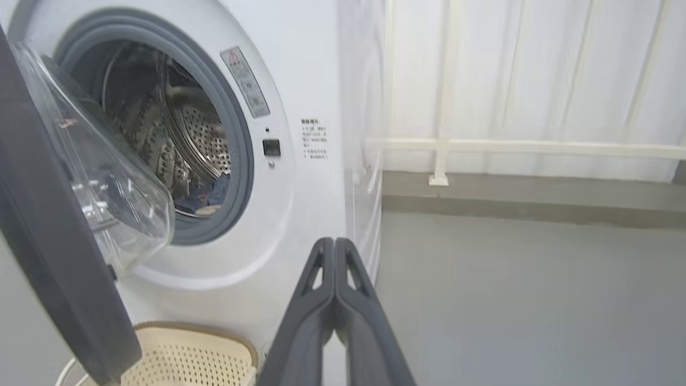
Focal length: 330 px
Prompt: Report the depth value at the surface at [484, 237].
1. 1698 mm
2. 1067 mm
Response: 2

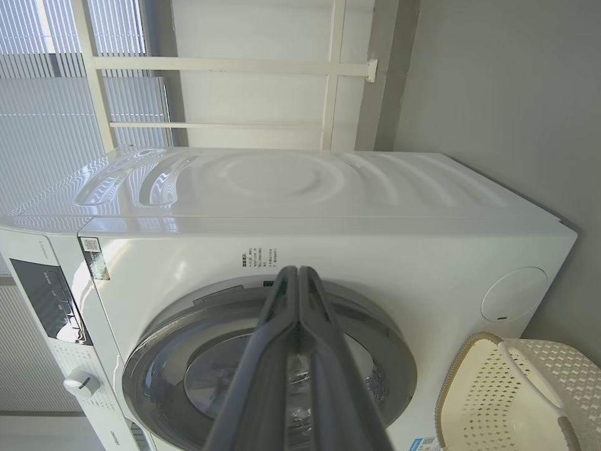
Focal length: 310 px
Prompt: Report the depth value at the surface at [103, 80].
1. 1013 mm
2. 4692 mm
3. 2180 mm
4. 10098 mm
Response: 1

